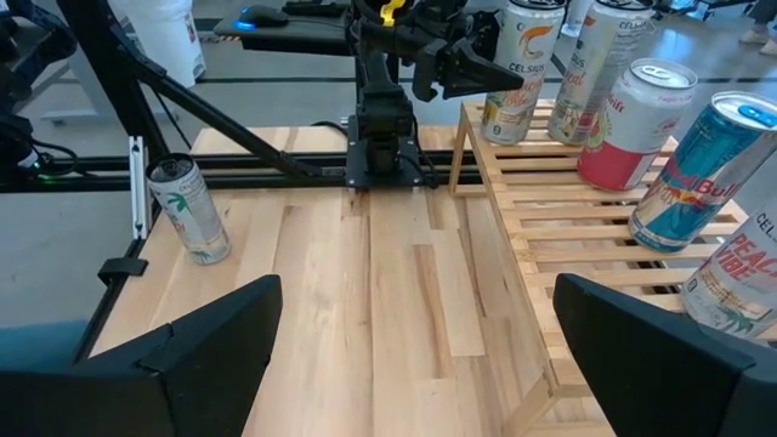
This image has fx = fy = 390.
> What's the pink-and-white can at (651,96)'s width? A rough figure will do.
6 cm
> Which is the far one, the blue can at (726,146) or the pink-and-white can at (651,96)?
the pink-and-white can
